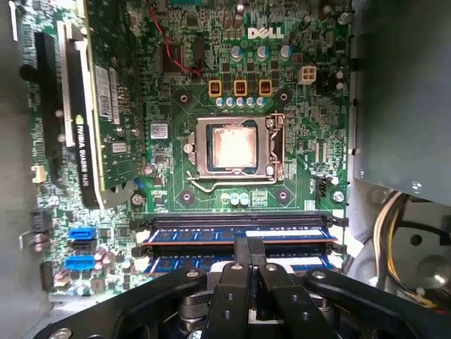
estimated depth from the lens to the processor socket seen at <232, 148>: 0.209 m.
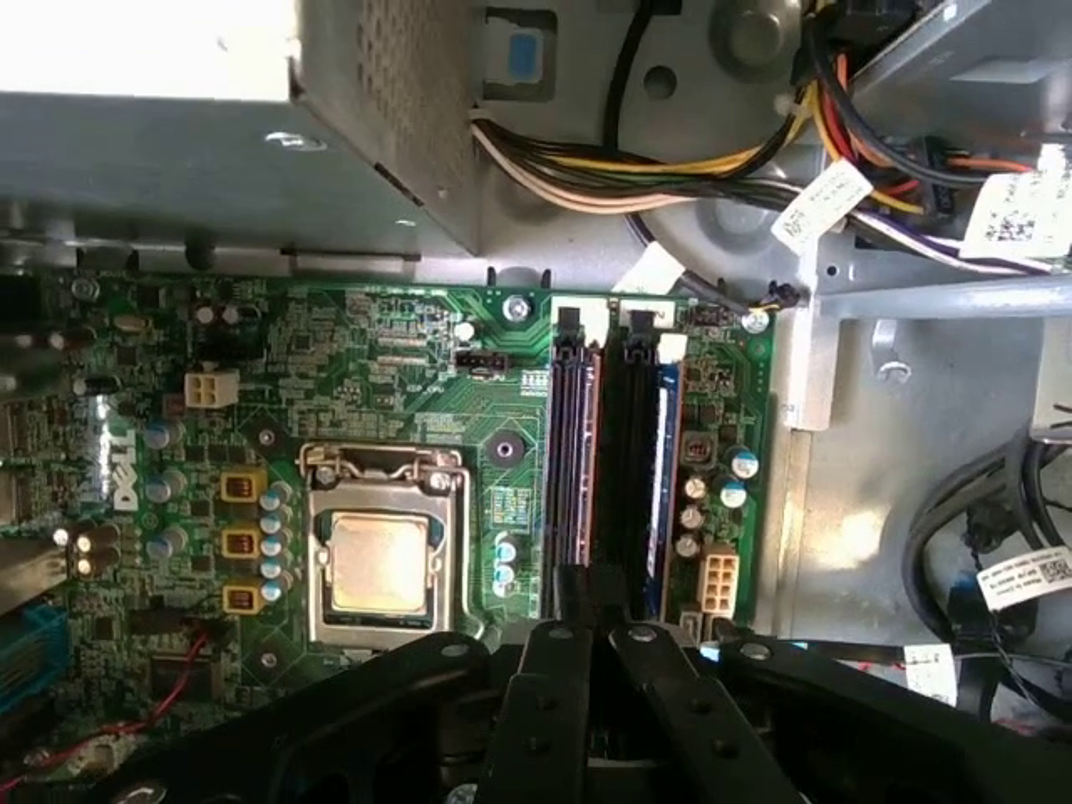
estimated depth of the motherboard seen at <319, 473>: 0.206 m.
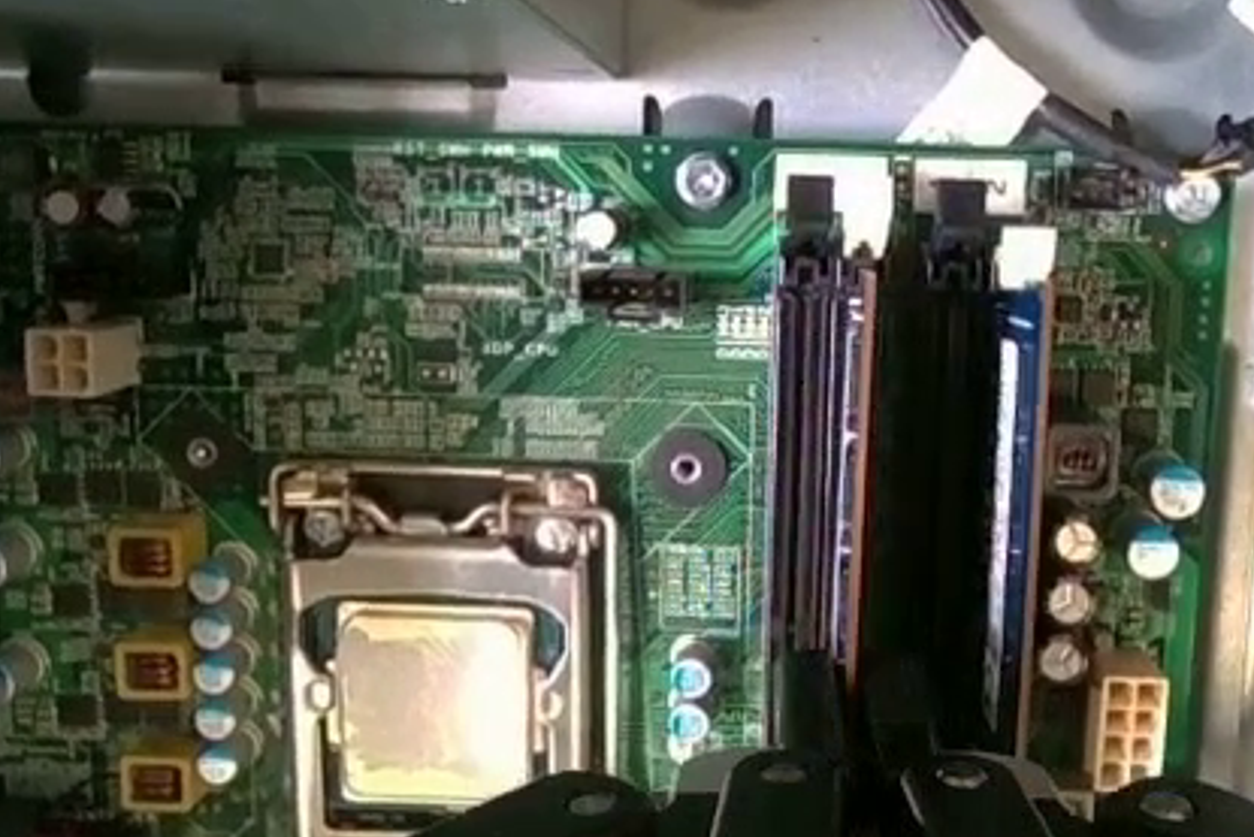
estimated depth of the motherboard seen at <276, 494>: 0.178 m.
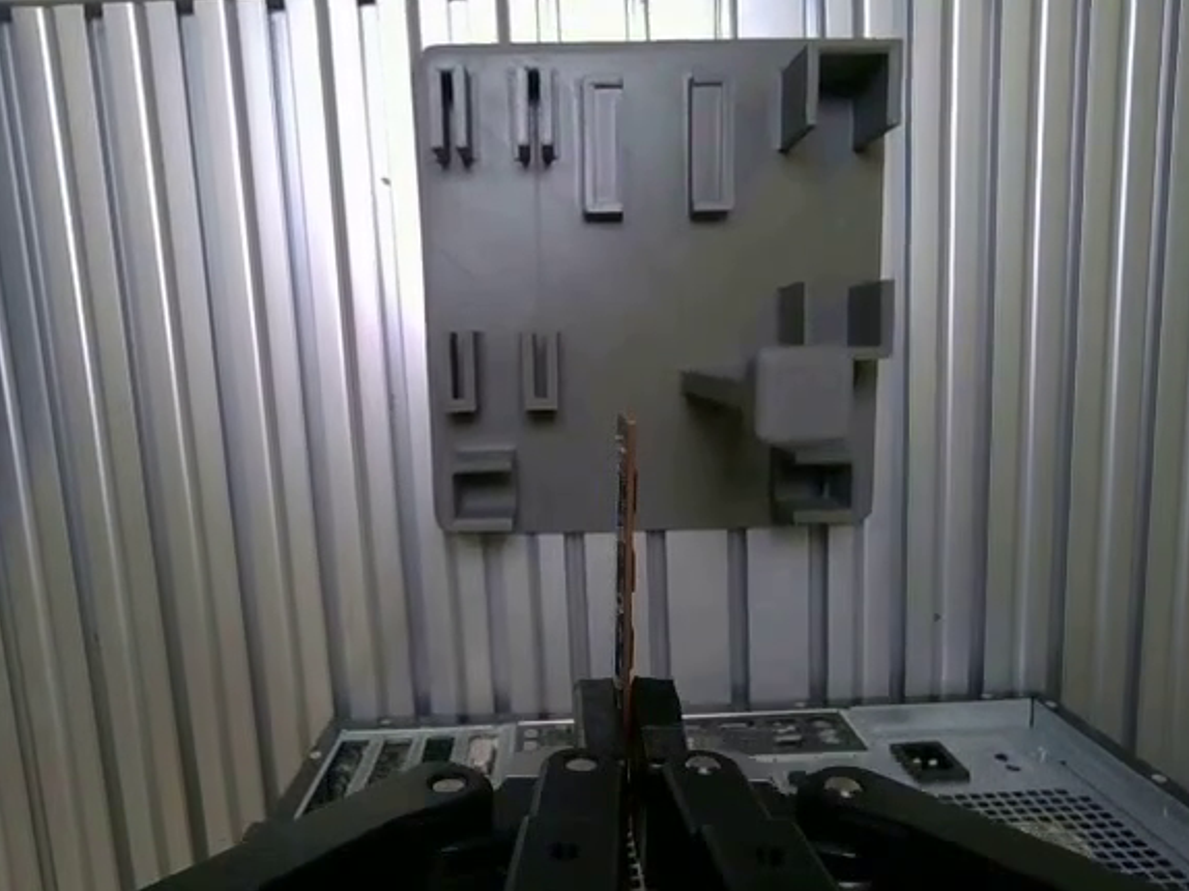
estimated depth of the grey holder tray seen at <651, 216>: 0.364 m.
